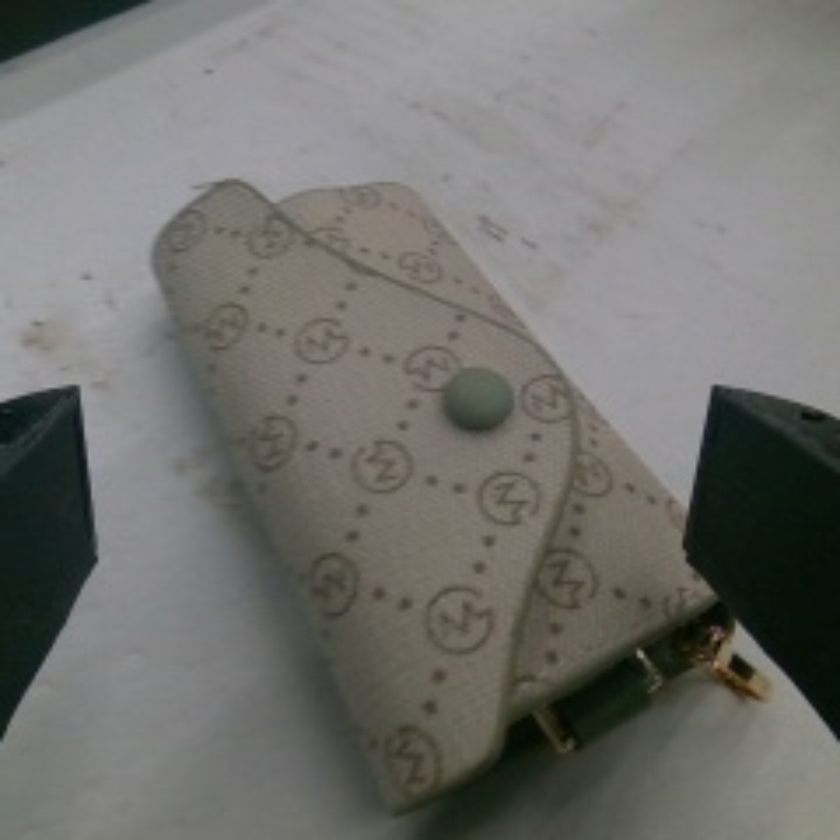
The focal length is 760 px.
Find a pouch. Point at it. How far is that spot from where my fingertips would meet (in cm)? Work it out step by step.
Where the fingertips would meet: at (387, 470), depth: about 11.4 cm
Pouch: at (421, 509), depth: about 10.6 cm
Forward = object depth - fingertip depth = 10.6 - 11.4 = -0.8 cm
Right of the fingertips: about 0.4 cm
Down from the fingertips: about 0.5 cm
Distance = sqrt(forward^2 + right^2 + down^2) = sqrt((-0.8)^2 + 0.4^2 + 0.5^2) = 1.0 cm
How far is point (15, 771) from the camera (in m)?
0.109
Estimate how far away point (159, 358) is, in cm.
15.5
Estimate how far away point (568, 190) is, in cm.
19.8
